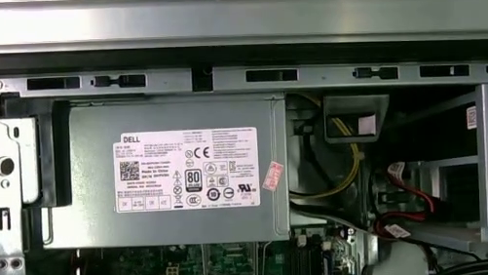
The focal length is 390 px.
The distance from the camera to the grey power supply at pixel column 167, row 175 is 20.8 cm.
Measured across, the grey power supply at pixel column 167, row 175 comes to 7.9 cm.
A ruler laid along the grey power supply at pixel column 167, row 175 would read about 11.4 cm.
